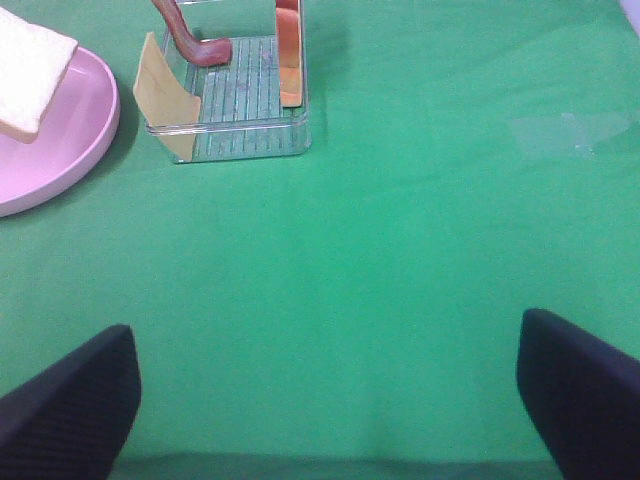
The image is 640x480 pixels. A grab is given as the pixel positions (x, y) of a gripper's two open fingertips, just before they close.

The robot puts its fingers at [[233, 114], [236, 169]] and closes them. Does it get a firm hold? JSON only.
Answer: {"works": true}

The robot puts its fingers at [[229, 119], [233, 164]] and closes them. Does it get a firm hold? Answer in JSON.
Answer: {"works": true}

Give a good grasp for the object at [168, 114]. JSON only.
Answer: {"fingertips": [[140, 122], [238, 102]]}

